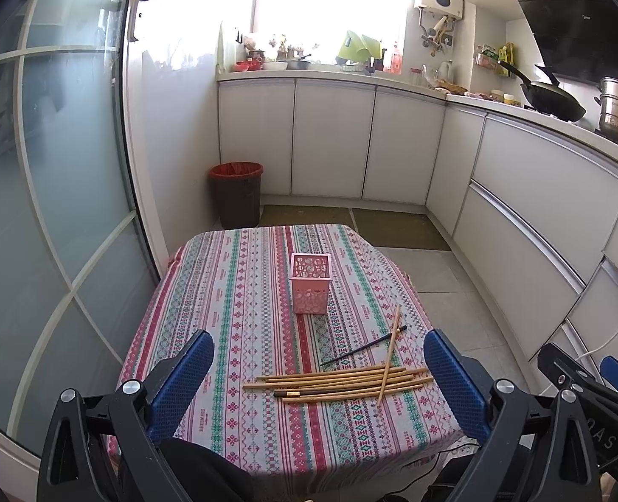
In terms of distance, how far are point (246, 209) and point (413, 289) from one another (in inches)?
34.93

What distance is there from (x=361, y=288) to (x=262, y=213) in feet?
3.17

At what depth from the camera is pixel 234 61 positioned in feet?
3.85

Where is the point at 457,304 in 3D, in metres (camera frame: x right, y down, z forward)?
(0.589, 0.208, 0.906)

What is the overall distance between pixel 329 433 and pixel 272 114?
4.329 ft

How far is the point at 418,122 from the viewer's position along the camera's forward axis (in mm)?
1186

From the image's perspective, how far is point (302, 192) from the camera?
1.46m

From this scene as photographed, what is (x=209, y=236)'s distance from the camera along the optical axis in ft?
2.43

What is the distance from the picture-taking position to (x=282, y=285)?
59.0cm

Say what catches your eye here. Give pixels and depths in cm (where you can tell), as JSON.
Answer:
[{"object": "thin black chopstick", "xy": [365, 346], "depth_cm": 45.2}, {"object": "red liner", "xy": [237, 169]}, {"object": "patterned tablecloth", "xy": [234, 322], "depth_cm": 49.0}, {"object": "empty pink perforated holder", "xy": [310, 283], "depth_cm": 46.5}]

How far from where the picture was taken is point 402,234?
1323 millimetres

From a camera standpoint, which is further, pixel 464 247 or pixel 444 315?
pixel 464 247

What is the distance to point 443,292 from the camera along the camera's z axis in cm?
96.4

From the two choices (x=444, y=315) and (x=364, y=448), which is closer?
(x=364, y=448)

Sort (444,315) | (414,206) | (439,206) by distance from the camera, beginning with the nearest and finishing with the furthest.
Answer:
(444,315) < (439,206) < (414,206)

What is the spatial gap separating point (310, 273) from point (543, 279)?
0.70m

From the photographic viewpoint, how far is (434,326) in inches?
32.12

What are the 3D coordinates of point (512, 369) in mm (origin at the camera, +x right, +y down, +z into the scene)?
(700, 405, 628)
